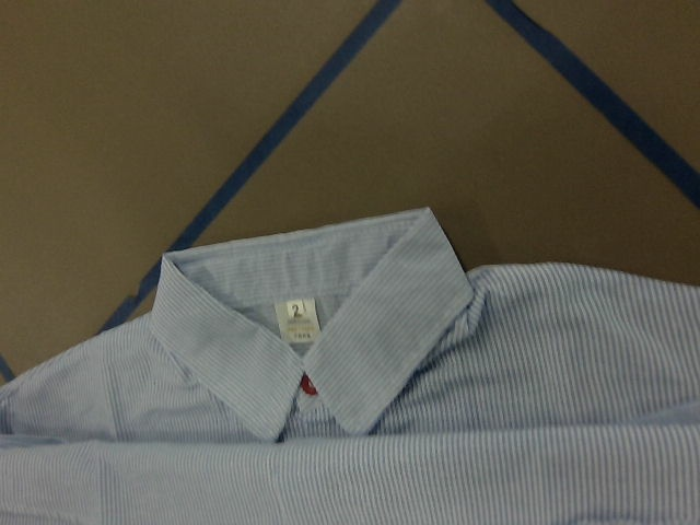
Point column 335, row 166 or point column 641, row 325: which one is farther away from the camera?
The farther one is point column 335, row 166.
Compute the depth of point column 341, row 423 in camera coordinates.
Somewhere near 26.3 centimeters.
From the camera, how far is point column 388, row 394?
Estimated at 26.0 centimeters.
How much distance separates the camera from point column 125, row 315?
Maybe 32.1 centimeters.
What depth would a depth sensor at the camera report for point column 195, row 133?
Roughly 29.7 centimeters.
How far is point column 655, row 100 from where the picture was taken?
Roughly 22.1 centimeters from the viewpoint.
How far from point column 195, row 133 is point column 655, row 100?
About 23.8 centimeters.
